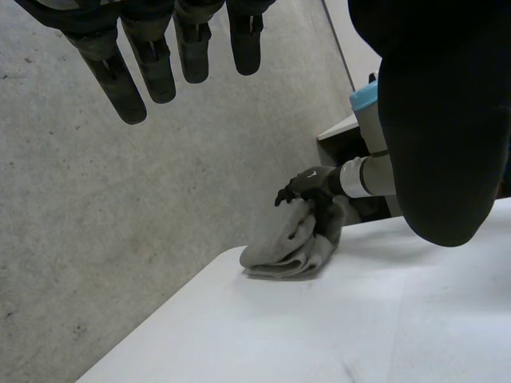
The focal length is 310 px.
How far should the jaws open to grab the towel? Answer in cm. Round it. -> 10 cm
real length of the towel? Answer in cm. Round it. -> 21 cm
